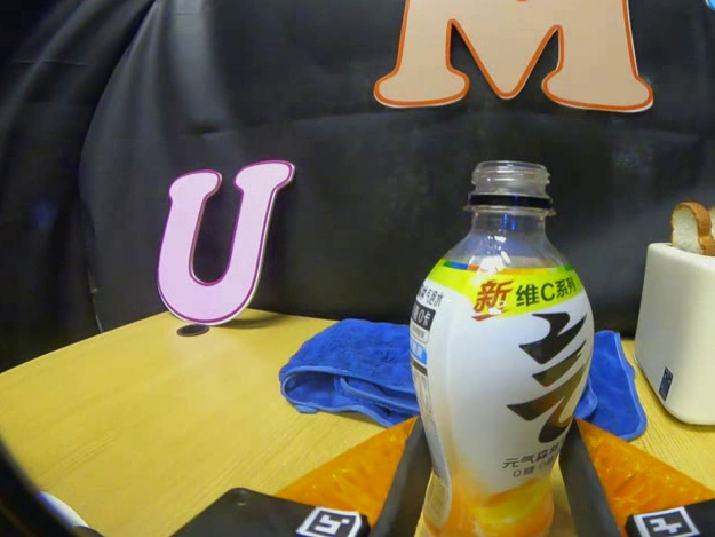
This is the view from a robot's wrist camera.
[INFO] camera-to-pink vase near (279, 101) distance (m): Not in view.
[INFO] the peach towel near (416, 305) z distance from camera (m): No peach towel in this image.
